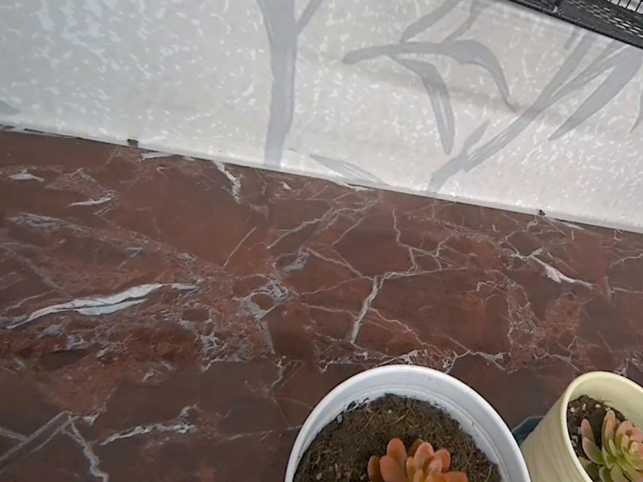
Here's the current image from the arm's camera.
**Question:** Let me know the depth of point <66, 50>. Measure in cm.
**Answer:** 53.6 cm

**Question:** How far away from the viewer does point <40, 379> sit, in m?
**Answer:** 0.391 m

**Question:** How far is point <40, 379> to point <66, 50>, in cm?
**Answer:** 29.7 cm

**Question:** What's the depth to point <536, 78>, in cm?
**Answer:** 53.9 cm

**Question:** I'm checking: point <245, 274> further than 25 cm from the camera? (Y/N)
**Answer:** Y

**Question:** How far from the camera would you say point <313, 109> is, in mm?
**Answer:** 570 mm

